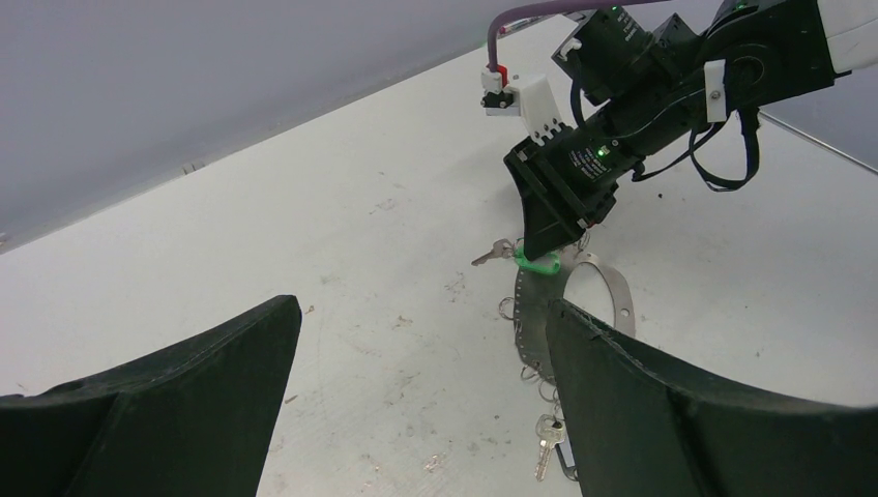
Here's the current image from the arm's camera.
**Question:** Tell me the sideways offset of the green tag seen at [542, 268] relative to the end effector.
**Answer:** Probably 0.113 metres right.

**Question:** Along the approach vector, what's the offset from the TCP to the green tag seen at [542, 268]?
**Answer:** Around 0.206 metres forward.

